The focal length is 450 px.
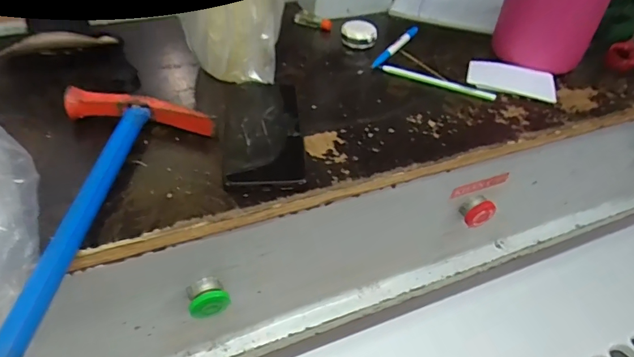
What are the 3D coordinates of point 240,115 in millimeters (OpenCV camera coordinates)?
(-92, -76, 544)

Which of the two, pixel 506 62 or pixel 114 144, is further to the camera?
pixel 506 62

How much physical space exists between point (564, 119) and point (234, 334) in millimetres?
453

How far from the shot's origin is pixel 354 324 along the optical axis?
0.578m

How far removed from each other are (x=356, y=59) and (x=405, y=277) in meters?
0.296

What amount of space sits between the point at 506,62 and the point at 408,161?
26.5cm

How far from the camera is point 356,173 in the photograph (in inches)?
16.85

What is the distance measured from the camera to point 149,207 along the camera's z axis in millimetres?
383

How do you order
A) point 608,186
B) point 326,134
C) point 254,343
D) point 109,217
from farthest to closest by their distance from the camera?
point 608,186, point 254,343, point 326,134, point 109,217

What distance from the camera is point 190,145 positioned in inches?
17.56

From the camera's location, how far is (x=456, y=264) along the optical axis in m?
0.630

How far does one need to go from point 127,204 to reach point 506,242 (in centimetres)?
52.7

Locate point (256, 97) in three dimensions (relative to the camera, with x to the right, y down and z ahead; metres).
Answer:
(-0.071, -0.096, 0.532)

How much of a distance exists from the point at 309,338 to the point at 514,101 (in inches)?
14.92

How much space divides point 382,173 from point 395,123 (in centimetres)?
8.3

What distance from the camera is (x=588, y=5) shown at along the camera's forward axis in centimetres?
50.5

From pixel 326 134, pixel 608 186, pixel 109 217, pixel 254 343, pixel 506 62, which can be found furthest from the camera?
pixel 608 186

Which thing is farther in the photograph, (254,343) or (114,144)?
(254,343)

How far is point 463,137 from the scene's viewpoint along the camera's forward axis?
1.564ft

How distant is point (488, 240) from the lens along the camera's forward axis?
2.154ft

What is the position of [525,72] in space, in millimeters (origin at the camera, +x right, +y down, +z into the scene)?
(267, -135, 579)

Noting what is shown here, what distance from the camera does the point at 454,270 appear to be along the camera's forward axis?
62.5 cm

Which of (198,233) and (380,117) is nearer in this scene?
(198,233)
